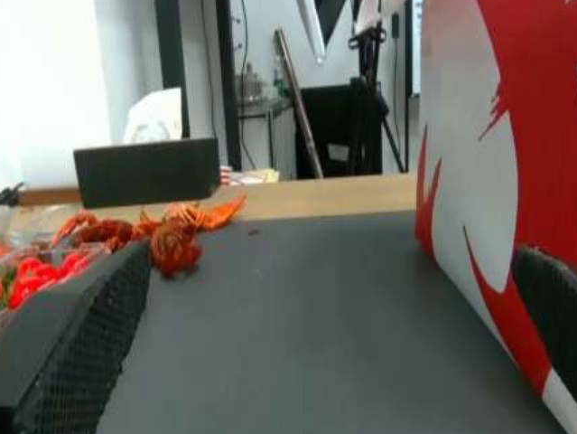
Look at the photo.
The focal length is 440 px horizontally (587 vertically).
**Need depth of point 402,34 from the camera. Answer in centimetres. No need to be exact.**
Depth: 255 cm.

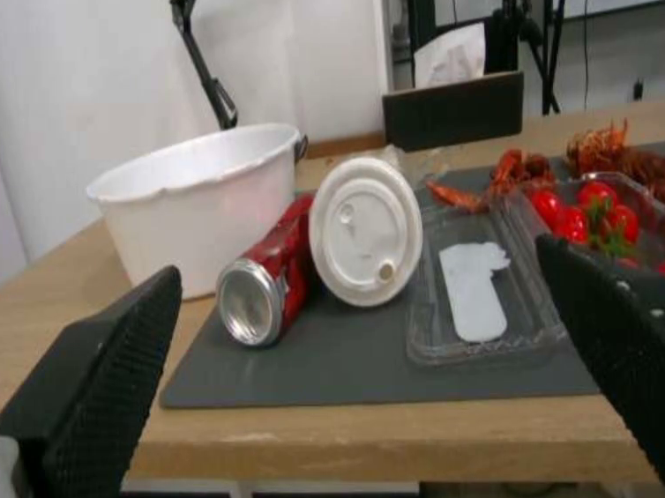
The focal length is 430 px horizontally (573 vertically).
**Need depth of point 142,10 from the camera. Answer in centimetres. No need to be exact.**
Depth: 86 cm.

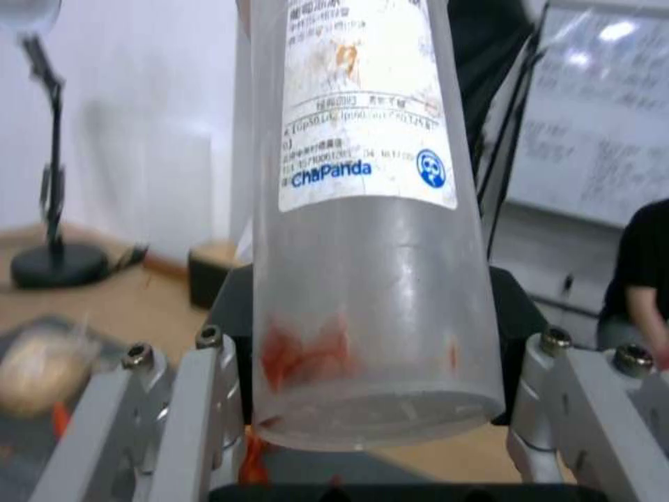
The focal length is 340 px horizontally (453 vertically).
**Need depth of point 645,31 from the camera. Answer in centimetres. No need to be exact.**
Depth: 188 cm.

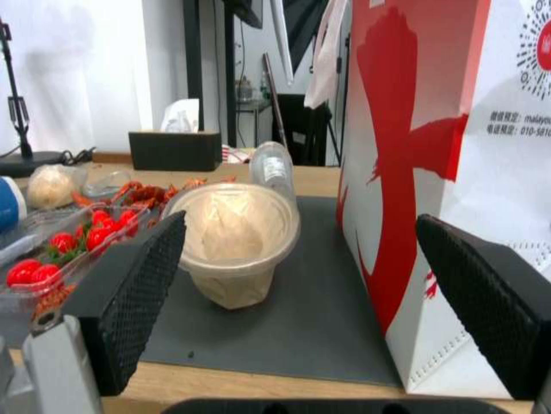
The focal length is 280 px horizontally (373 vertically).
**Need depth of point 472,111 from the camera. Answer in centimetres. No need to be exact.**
Depth: 16 cm.

